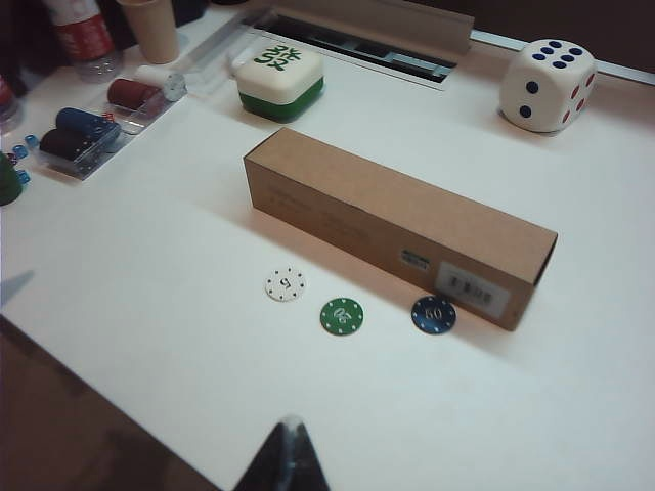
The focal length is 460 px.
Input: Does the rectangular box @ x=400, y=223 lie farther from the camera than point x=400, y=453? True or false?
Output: True
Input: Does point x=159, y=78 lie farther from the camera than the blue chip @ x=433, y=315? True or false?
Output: True
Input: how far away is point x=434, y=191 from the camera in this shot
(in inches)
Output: 16.6
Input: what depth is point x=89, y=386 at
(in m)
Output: 0.383
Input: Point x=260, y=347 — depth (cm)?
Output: 39.9
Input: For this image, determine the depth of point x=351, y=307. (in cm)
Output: 42.0
